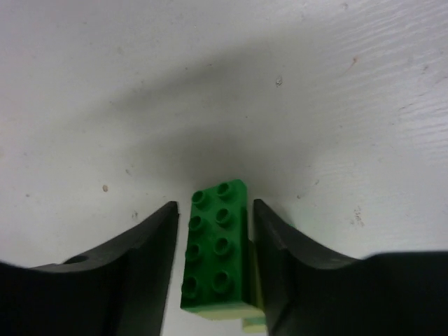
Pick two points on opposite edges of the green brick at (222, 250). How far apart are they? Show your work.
True size ≈ 3.0 cm
Edge pixels: (185, 254), (247, 248)
Apparent size = √((247 − 185)² + (254 − 248)²) = 62 px
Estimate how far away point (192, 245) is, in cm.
12.8
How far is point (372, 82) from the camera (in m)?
0.117
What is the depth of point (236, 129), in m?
0.140
